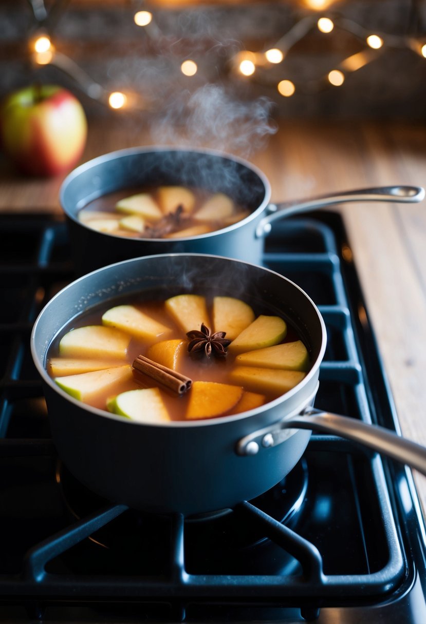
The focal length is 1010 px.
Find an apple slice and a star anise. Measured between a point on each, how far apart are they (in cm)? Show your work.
Apple slice: pixel (94, 382), depth ≈ 67.0 cm
Star anise: pixel (208, 342), depth ≈ 70.6 cm
Gap across the image ≈ 8.0 cm
Depth gap = 70.6 − 67.0 = 3.6 cm
Total distance = √(gap across the image² + depth gap²) = √(8.0² + 3.6²) = 8.8 cm
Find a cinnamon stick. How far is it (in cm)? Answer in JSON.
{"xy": [163, 374], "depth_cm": 66.7}
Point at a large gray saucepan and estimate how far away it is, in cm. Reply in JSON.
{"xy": [200, 177], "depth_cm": 94.3}
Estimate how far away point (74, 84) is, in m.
1.176
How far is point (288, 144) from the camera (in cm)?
116.0
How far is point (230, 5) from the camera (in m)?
1.134
